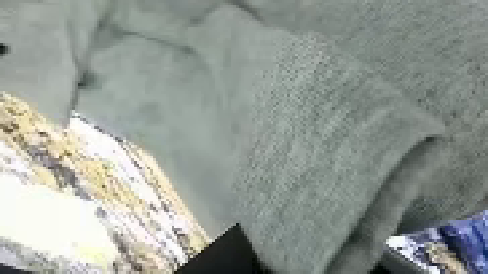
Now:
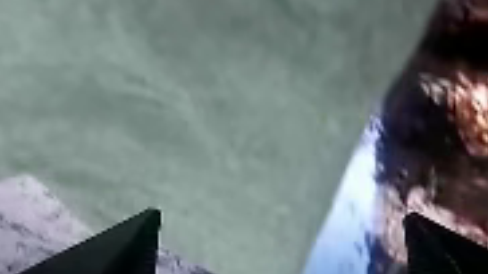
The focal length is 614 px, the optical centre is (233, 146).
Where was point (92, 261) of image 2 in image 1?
on the gripper
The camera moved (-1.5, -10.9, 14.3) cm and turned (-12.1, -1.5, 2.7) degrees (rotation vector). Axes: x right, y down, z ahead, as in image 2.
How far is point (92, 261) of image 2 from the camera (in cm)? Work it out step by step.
Same point in image 1: it moves with the camera, so can't triangulate
Estimated depth ≈ 13.6 cm
